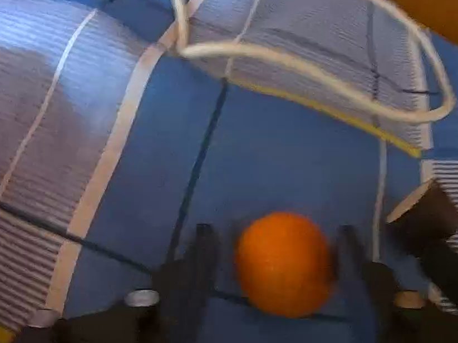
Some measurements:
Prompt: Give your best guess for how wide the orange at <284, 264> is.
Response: about 1.3in

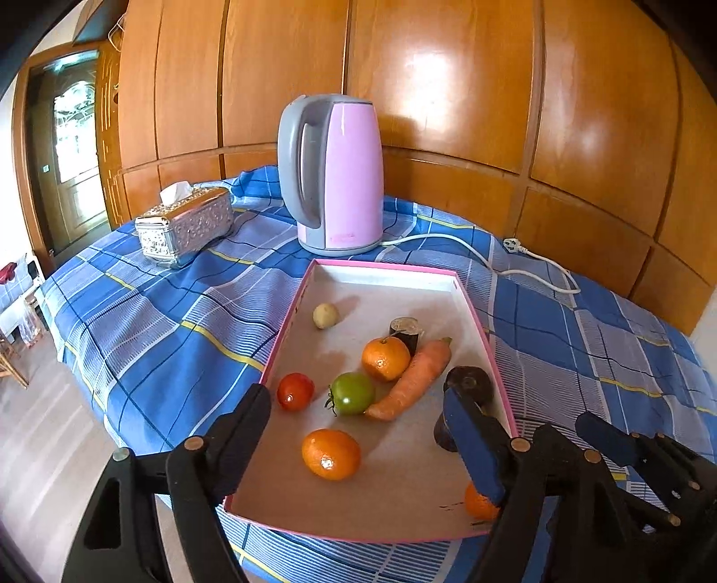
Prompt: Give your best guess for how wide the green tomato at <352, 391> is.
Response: about 1.3in

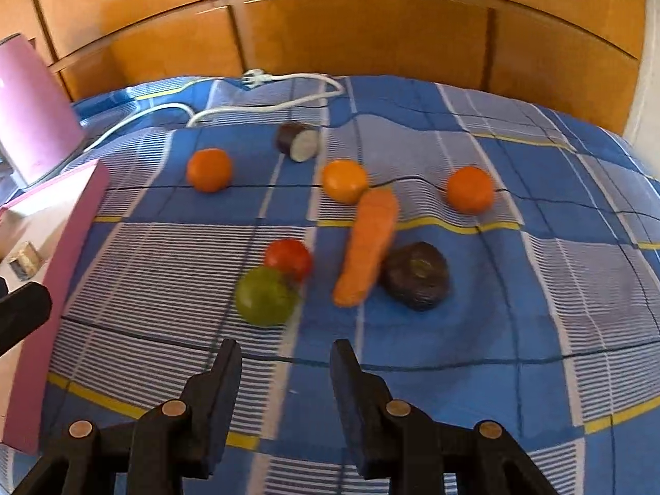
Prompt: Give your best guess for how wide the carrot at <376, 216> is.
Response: about 0.9in

